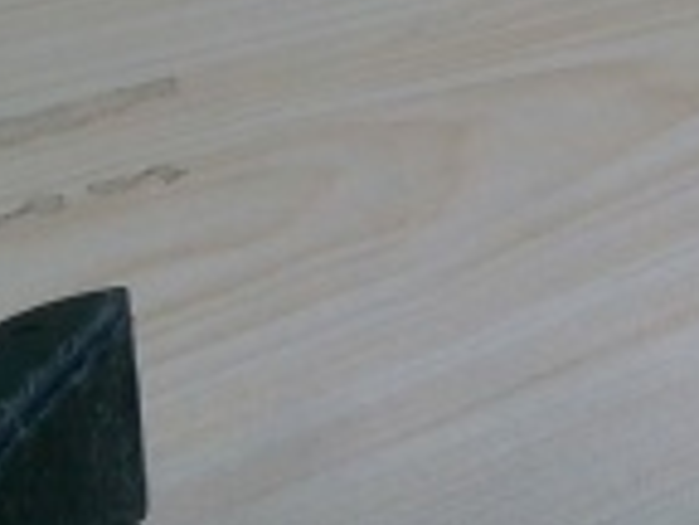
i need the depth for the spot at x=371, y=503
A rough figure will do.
around 17 centimeters
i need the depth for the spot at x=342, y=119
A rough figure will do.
around 23 centimeters
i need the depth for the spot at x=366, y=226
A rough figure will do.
around 21 centimeters
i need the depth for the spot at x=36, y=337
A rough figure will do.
around 9 centimeters
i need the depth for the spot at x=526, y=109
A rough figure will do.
around 23 centimeters
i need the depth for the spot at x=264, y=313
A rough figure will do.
around 19 centimeters
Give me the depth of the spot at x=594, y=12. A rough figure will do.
around 25 centimeters
